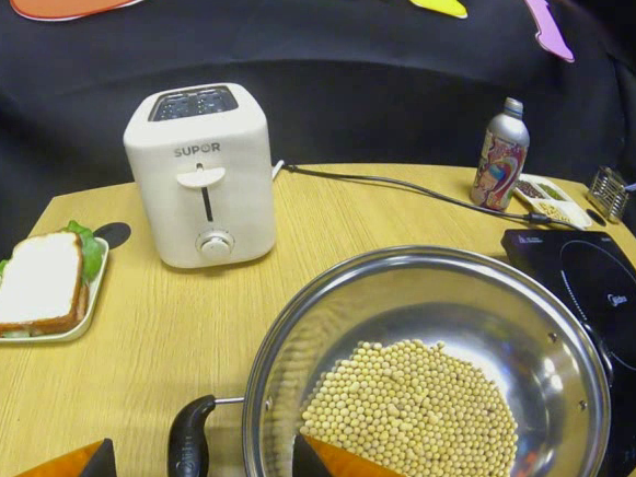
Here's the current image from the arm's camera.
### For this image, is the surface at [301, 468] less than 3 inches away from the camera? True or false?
False.

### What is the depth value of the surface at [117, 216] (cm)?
It's roughly 40.1 centimetres from the lens.

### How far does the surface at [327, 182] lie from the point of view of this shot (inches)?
19.6 inches or so.

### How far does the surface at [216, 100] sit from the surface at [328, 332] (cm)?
Roughly 27.9 centimetres in a straight line.

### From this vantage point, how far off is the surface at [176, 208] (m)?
The depth is 0.277 metres.

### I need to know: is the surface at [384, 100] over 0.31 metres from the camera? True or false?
True.

